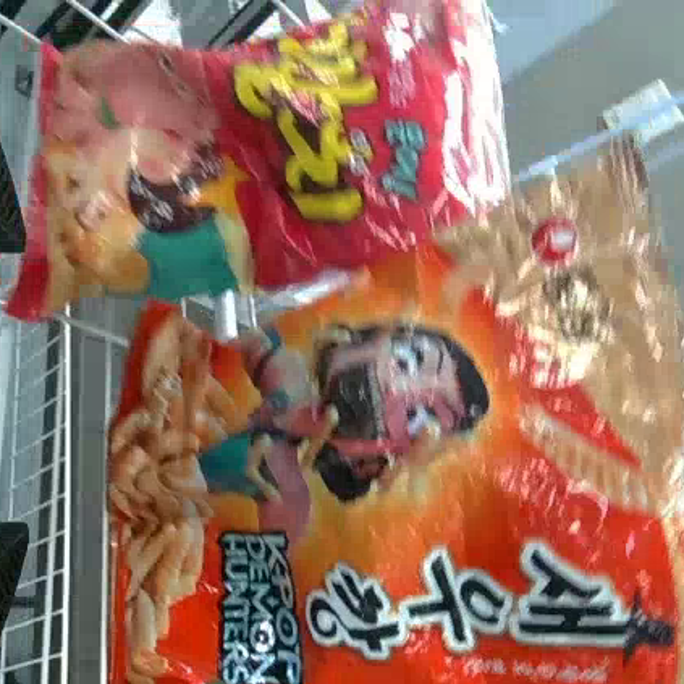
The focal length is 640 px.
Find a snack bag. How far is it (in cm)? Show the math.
Location: (272, 162)
Opposite edges: (32, 185), (502, 122)
Apparent size = sqrt((502 - 32)^2 + (185 - 122)^2) = 474 px
True size ≈ 20.3 cm
Distance = focal length * true size / apparent size = 640 * 20.3 / 474 = 27.4 cm
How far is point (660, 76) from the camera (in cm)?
130.3
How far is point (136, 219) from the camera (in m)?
0.259
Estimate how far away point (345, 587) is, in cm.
18.9
